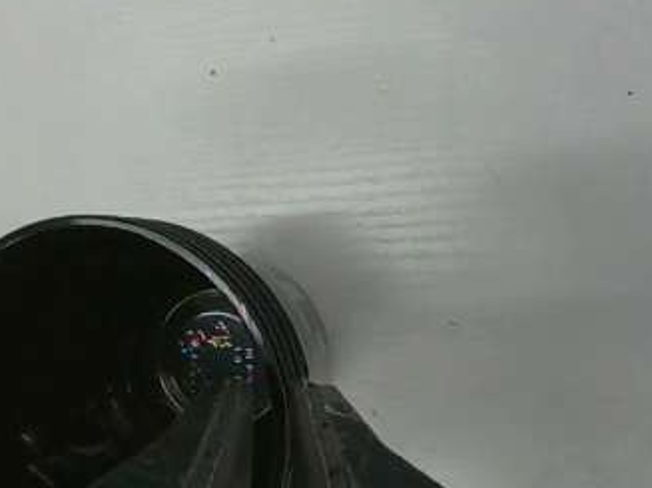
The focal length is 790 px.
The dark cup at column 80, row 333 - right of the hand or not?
No
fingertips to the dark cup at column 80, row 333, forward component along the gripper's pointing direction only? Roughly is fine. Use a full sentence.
The along-axis distance from the fingertips to the dark cup at column 80, row 333 works out to 0.04 meters.
